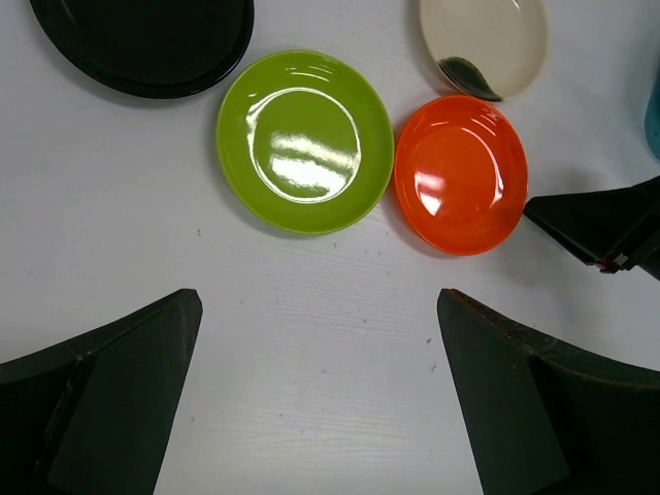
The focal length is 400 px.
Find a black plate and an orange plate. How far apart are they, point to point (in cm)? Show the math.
Black plate: at (145, 42), depth ≈ 29.5 cm
Orange plate: at (461, 173), depth ≈ 39.3 cm
Offset in the image plane ≈ 27.5 cm
Depth offset = 39.3 - 29.5 = 9.8 cm
Distance = √(offset in the image plane² + depth offset²) = √(27.5² + 9.8²) = 29.2 cm
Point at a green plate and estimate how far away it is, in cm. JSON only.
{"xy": [304, 140], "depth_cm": 34.0}
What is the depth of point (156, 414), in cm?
11.4
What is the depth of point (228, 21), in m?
0.310
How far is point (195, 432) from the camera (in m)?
0.318
